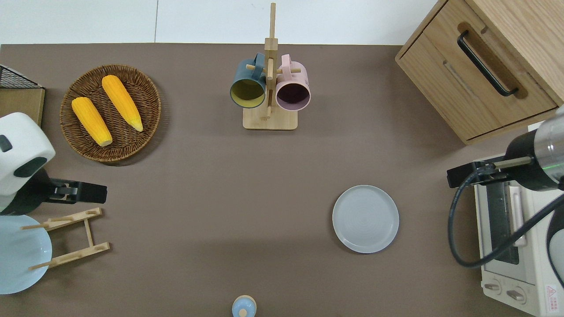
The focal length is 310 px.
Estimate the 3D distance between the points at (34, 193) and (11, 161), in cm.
7.4
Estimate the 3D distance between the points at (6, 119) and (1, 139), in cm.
2.6
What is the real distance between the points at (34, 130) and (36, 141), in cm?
1.7
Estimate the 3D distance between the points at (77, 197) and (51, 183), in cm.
3.6
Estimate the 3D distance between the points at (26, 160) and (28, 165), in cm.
0.9
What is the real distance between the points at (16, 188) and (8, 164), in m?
0.03
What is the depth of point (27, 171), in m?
0.34
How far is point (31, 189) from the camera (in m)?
0.37
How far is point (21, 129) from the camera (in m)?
0.34
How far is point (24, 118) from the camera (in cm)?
34.3
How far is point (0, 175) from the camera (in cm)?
31.4
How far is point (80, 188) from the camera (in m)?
0.42
